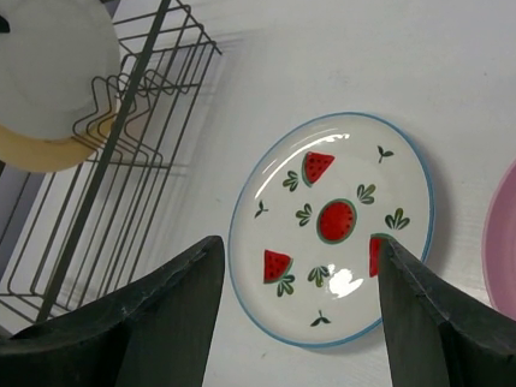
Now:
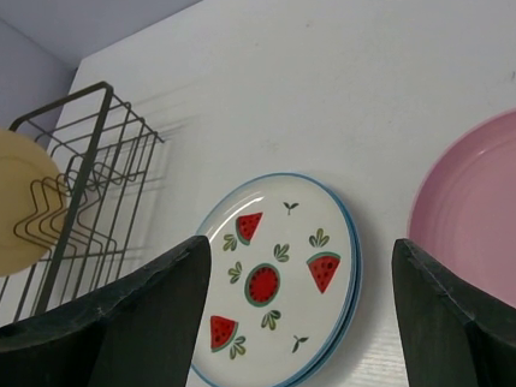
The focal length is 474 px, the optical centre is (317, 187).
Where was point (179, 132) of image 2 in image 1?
[239, 46]
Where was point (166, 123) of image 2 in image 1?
[226, 32]
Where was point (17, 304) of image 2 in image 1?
[62, 198]
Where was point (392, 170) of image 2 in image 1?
[479, 133]
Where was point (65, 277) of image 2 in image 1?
[110, 182]
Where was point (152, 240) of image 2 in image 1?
[199, 160]
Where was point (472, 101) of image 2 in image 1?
out of view
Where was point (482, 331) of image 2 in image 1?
on the gripper
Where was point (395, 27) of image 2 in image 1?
out of view
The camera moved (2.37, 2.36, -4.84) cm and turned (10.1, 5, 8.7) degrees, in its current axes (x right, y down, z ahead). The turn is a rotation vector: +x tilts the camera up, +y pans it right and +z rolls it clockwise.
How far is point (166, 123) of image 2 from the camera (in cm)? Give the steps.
Same point in image 1: (226, 32)
Lens distortion: small
Without the rotation = (226, 32) rotated by (-10.1, -5, -8.7) degrees = (171, 136)
Shift in y = 136 - 123 = 13 px
Pixels from centre = 136 - 187 = -51 px
Depth = (focal length * move down - pixels from centre * move ahead) / shift = (474 * 2.36 - (-51) * (-4.84)) / 13 = (1118.64 - 246.84) / 13 = 871.8 / 13 = 67.1 cm
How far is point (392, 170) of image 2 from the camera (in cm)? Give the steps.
Same point in image 1: (479, 133)
Lens distortion: small
Without the rotation = (479, 133) rotated by (-10.1, -5, -8.7) degrees = (430, 197)
Shift in x = 430 - 392 = 38 px
Pixels from centre = 430 - 317 = 113 px
Depth = (focal length * move right - pixels from centre * move ahead) / shift = (474 * 2.37 - 113 * (-4.84)) / 38 = (1123.38 - (-546.92)) / 38 = 1670.3 / 38 = 44.0 cm
